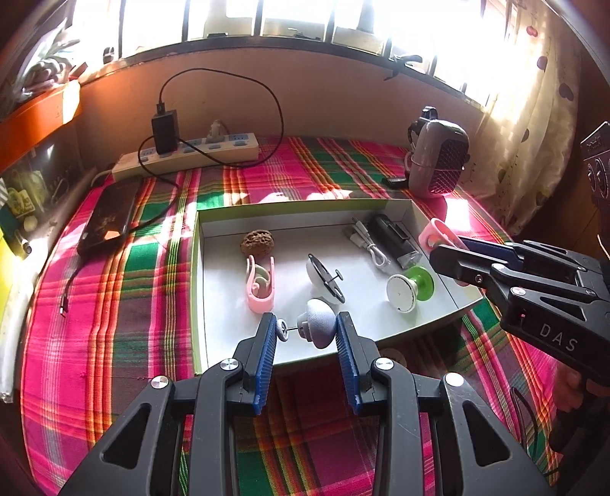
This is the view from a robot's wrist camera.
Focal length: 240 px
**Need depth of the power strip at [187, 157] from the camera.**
0.304 m

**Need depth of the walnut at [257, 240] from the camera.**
0.195 m

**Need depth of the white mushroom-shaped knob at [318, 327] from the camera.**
0.107 m

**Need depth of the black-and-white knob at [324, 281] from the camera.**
0.181 m

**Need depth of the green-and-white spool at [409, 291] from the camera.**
0.174 m

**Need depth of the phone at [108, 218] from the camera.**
0.210 m

